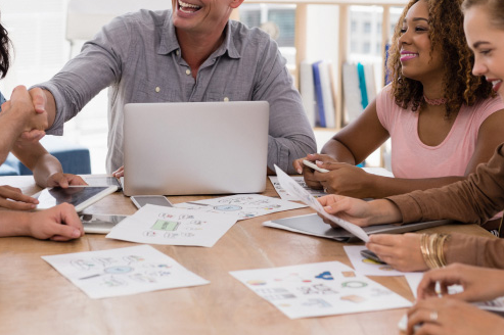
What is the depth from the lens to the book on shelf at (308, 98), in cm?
391.8
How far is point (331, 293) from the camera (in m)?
1.209
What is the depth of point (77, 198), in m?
1.813
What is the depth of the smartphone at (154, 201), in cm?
178.4
